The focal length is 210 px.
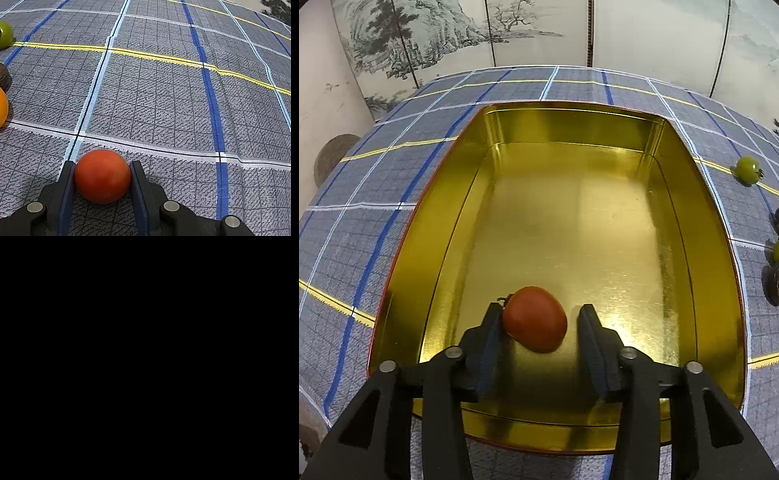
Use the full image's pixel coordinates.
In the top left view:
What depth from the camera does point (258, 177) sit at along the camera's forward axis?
14.2 centimetres

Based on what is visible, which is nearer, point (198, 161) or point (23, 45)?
point (198, 161)

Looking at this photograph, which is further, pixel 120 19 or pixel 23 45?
pixel 120 19

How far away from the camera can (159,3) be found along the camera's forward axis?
1.083 ft

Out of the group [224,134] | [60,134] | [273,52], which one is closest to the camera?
[60,134]

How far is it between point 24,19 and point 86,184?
0.281 m

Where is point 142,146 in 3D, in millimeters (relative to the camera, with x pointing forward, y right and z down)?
(144, -2, 20)

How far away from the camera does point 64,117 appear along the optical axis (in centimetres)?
14.9

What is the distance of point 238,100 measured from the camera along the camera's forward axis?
193 millimetres

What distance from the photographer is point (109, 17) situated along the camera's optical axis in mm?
269

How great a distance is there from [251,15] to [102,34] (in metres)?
0.380

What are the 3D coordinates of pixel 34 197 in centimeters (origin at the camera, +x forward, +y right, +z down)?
(10.7, -6.6, 5.0)

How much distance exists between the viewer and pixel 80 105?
159mm

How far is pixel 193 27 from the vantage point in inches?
11.14

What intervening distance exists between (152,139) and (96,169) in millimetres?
58

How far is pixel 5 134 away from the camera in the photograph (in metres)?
0.129

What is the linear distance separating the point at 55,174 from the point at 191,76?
154 mm
